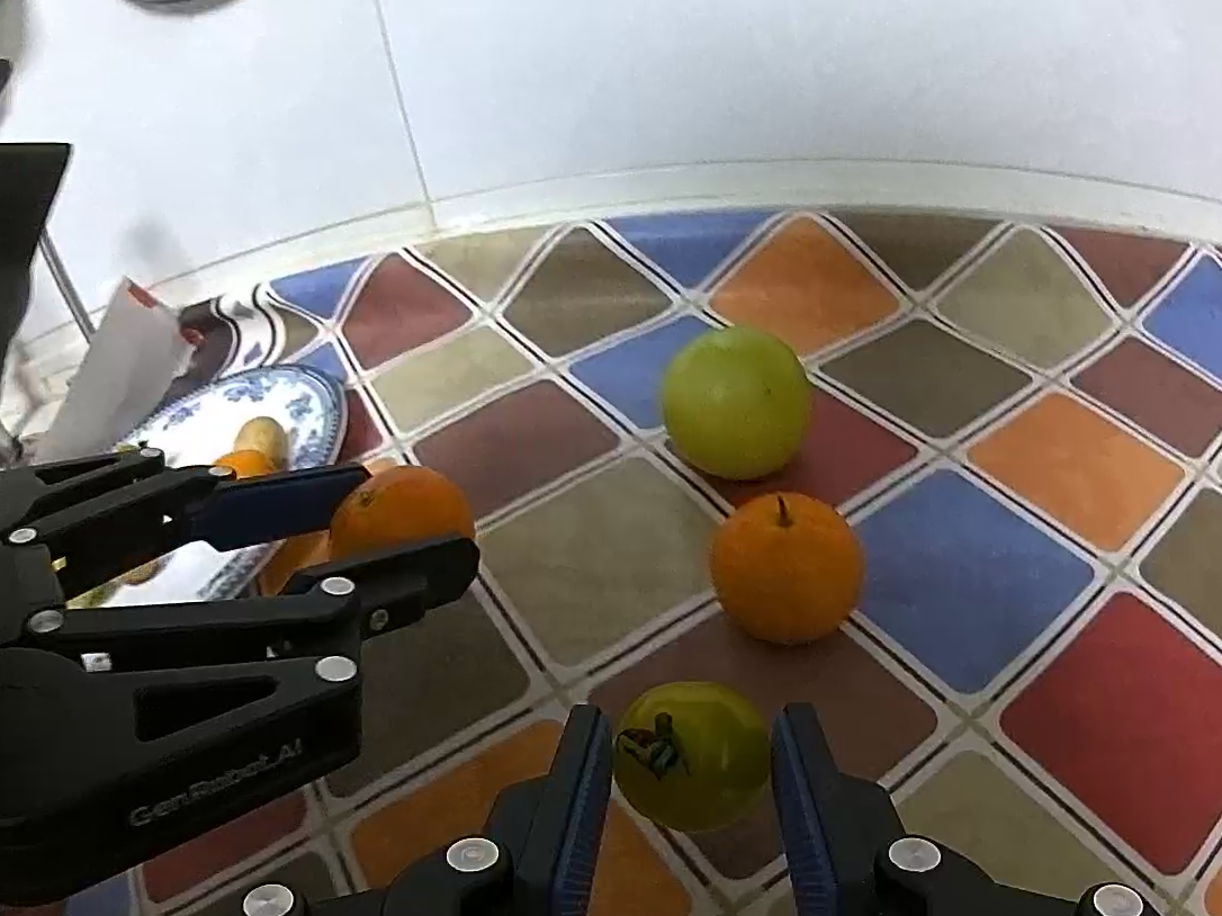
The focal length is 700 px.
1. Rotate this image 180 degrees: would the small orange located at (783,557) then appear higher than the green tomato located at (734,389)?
yes
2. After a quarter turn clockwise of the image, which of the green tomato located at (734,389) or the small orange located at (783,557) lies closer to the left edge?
the small orange
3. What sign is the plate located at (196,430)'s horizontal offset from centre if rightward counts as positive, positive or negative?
negative
